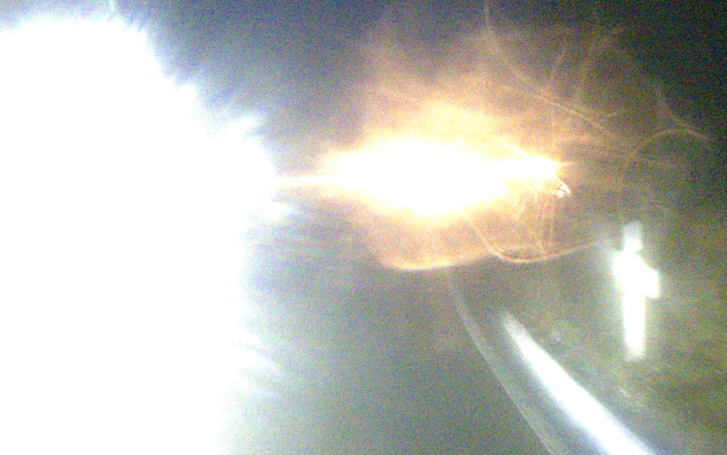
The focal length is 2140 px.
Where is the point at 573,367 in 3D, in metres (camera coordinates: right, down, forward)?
(1.41, 0.94, 14.46)

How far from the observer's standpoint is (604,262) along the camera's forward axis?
13.9m

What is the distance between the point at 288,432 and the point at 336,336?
6.12m

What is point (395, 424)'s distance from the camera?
1253cm

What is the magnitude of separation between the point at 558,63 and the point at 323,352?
12.5 feet

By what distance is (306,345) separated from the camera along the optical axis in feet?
56.4

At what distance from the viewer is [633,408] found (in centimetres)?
1377

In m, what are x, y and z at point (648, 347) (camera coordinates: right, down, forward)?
(1.84, 0.77, 13.90)

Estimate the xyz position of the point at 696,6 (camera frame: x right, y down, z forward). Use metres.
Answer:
(4.04, -2.66, 25.99)

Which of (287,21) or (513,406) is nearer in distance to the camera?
(513,406)

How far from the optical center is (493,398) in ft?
45.1

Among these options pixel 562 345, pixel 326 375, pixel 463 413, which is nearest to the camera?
pixel 463 413

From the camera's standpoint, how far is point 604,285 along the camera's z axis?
13933 mm

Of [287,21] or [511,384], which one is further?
[287,21]

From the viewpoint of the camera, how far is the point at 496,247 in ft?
45.7

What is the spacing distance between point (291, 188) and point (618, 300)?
5745 cm

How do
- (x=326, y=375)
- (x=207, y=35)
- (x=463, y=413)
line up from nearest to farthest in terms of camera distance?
(x=463, y=413), (x=326, y=375), (x=207, y=35)

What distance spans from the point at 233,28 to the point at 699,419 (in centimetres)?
6014

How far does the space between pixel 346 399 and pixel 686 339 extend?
326cm

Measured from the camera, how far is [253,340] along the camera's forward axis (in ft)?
57.1

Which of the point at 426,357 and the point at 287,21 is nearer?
the point at 426,357

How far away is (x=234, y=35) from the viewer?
233 feet

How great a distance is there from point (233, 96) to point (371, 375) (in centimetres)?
5639
